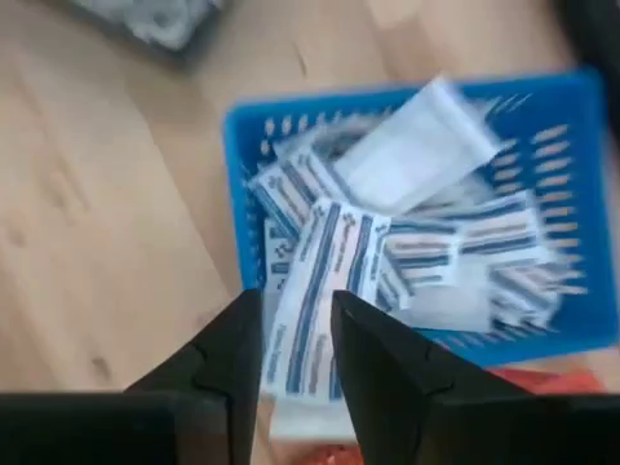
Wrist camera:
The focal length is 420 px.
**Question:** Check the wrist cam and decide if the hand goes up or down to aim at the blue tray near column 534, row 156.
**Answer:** Up

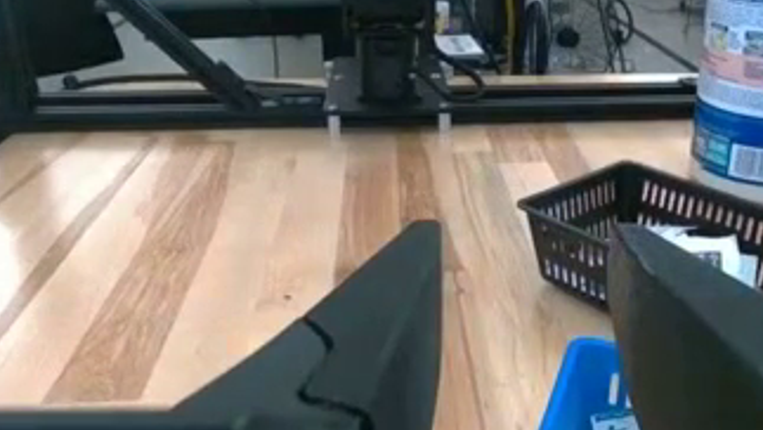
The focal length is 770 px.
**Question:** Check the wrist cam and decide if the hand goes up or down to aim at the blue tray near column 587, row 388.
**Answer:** Down

